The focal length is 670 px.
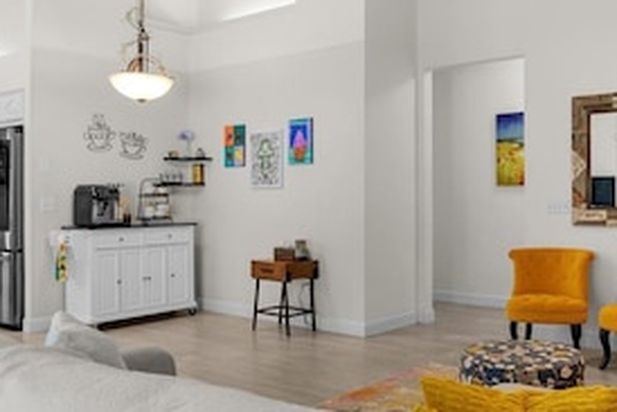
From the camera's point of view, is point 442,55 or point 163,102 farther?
point 163,102

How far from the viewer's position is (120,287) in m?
6.73

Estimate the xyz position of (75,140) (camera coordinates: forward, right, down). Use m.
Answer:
(6.88, -2.07, -0.62)

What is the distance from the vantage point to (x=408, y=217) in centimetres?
624

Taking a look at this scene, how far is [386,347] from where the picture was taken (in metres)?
5.36

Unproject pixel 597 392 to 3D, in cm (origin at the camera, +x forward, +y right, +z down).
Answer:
(131, 61, 39)

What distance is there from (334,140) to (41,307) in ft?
9.81

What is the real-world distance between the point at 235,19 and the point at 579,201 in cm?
412

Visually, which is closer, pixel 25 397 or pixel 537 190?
pixel 25 397

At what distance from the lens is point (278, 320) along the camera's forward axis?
665 centimetres

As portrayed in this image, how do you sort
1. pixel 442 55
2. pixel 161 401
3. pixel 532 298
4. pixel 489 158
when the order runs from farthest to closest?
pixel 489 158, pixel 442 55, pixel 532 298, pixel 161 401

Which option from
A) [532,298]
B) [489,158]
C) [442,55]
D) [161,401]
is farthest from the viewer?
[489,158]

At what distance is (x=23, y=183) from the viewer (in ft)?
21.8

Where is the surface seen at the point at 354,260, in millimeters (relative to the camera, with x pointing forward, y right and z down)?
(5949, 440, 470)

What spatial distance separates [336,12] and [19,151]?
10.2 ft

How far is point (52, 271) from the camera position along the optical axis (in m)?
6.71

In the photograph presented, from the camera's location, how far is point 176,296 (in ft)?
23.6

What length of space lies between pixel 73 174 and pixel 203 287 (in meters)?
1.71

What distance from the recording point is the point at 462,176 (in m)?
7.43

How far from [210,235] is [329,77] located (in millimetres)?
2297

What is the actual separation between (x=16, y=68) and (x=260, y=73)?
211cm

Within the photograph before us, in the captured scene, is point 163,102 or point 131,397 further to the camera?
point 163,102

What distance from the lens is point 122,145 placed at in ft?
23.6
